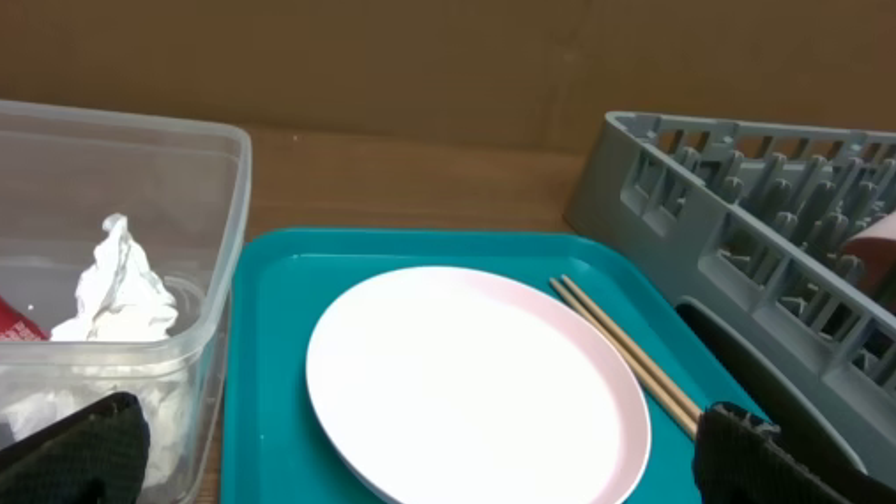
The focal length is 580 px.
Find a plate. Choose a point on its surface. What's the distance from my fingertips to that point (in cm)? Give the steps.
Where the fingertips would meet: at (417, 426), depth ≈ 9.5 cm
Plate: at (479, 404), depth ≈ 31.6 cm
Forward = object depth − fingertip depth = 31.6 − 9.5 = 22.1 cm
Right of the fingertips ≈ 3.2 cm
Down from the fingertips ≈ 6.6 cm
Straight-line distance = √(forward² + right² + down²) = √(22.1² + 3.2² + 6.6²) = 23.3 cm
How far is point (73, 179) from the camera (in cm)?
32.4
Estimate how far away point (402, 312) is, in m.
0.36
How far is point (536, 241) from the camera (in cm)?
46.1
